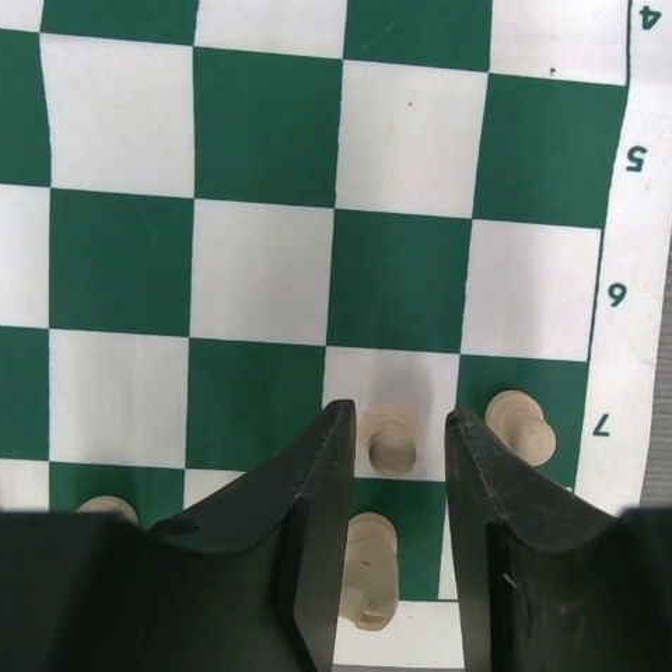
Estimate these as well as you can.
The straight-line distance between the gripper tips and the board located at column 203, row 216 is 7.3 cm.
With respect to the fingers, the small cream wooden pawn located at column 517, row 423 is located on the right.
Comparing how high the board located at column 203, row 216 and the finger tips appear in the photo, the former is higher.
